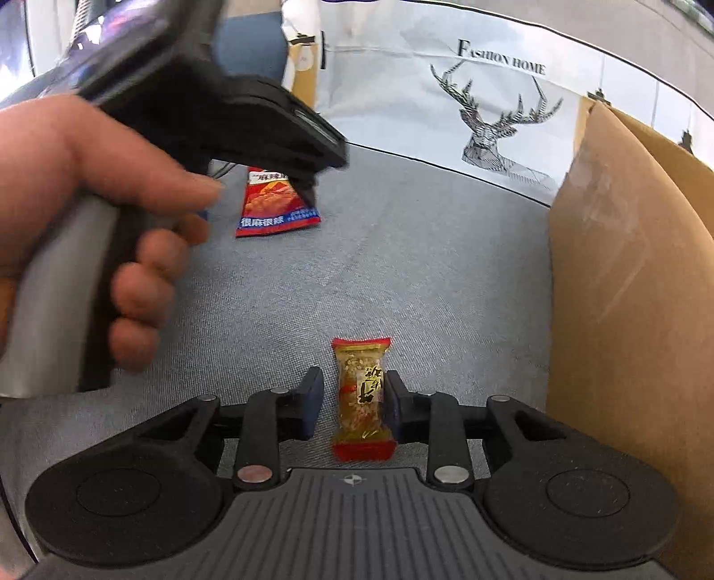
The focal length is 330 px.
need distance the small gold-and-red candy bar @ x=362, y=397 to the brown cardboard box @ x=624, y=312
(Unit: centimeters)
12.2 cm
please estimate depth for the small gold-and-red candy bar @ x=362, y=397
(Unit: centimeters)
13.0 cm
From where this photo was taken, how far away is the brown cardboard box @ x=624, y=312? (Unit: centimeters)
11.0 cm
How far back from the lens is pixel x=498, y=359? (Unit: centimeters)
18.1 cm
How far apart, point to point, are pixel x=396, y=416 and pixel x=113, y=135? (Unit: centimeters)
12.5 cm
